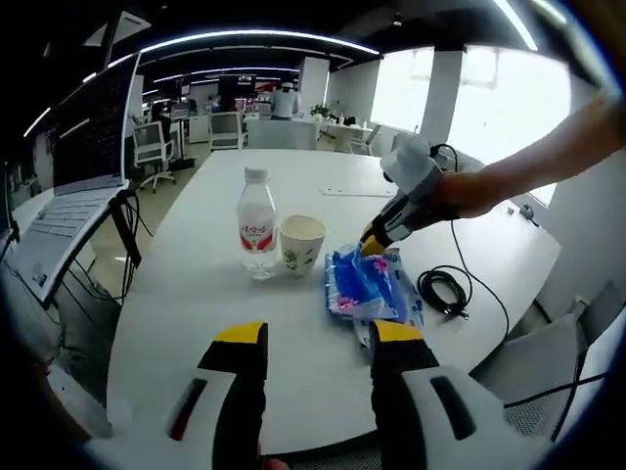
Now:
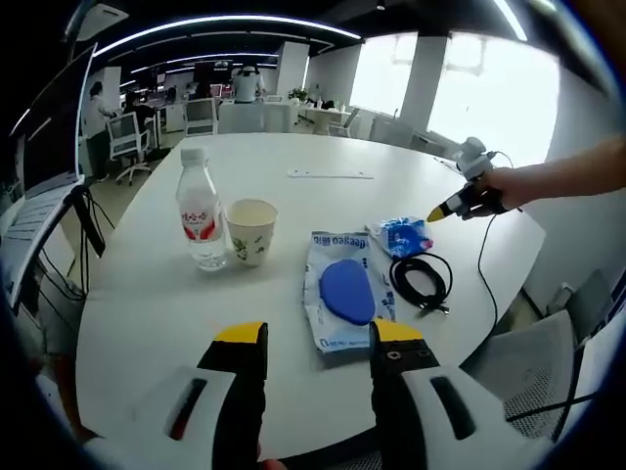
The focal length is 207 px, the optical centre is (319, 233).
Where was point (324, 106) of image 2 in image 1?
[346, 122]
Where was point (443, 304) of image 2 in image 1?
[464, 311]
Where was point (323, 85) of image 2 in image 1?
[344, 101]
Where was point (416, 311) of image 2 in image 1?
[441, 317]
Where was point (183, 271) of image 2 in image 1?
[232, 278]
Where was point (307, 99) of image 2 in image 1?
[329, 115]
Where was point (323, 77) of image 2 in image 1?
[343, 93]
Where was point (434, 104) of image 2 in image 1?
[453, 120]
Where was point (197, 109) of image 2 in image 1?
[222, 122]
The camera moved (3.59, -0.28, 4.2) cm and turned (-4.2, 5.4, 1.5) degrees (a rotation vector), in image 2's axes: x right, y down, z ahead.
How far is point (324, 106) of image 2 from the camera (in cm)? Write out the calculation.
In image 1: (346, 122)
Lens distortion: too large to triangulate
Estimated depth ≈ 321.4 cm
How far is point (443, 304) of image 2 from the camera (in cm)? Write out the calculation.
In image 1: (464, 311)
Lens distortion: too large to triangulate
Estimated depth ≈ 28.6 cm
